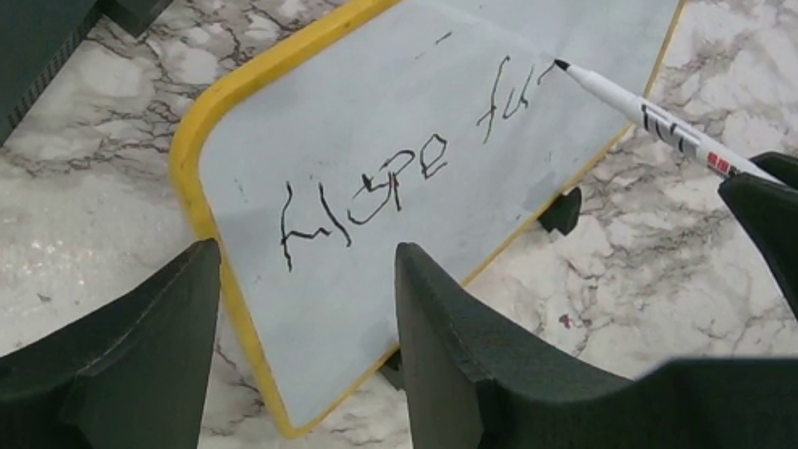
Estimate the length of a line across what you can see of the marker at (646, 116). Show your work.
Physical size ≈ 8.1 cm
Opposite edges: (556, 63), (741, 172)
Size in the image = √((741 - 556)² + (172 - 63)²) = 215 px
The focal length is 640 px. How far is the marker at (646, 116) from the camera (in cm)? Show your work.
Depth = focal length × physical size / size in the image = 640 × 8.1 / 215 = 24.1 cm
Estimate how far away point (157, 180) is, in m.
0.319
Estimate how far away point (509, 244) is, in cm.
36.0
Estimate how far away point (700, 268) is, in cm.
43.6
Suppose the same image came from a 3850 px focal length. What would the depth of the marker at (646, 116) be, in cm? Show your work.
Depth = focal length × physical size / size in the image = 3850 × 8.1 / 215 = 145.0 cm
